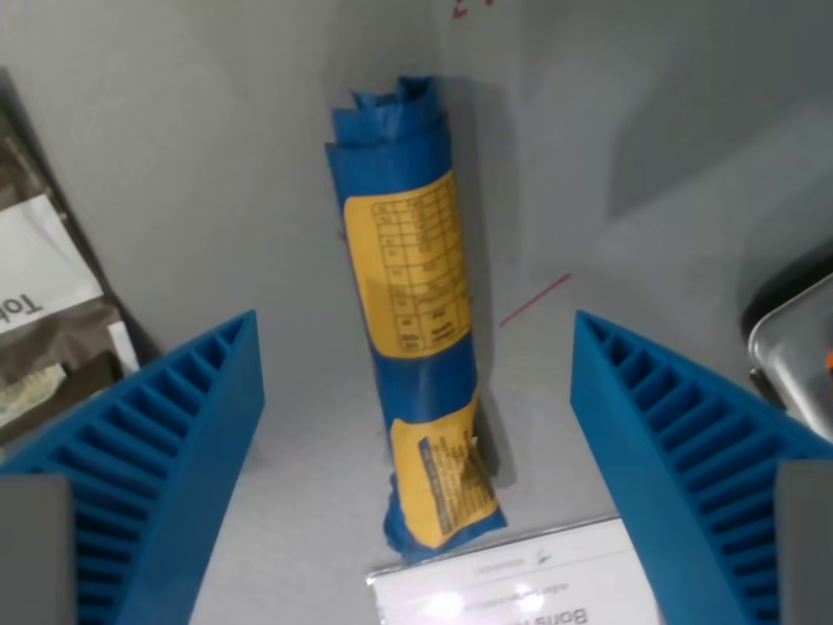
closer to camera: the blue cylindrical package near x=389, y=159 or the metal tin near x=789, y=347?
blue cylindrical package

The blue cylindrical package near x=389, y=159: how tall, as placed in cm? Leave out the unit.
3.5

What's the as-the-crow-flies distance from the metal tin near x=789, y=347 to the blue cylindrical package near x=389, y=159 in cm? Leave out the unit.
13.7

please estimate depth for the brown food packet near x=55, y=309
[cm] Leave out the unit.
25.5

